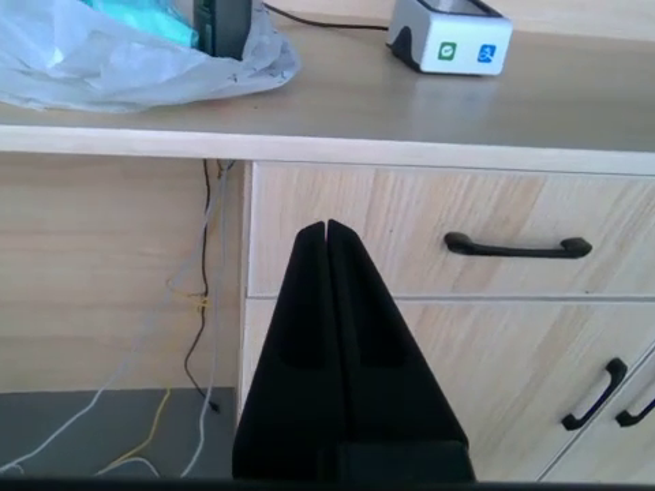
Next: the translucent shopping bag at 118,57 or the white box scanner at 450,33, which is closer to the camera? the translucent shopping bag
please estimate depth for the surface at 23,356 about 100.3 cm
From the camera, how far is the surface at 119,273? about 90.1 cm
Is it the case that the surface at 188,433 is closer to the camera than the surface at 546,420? no
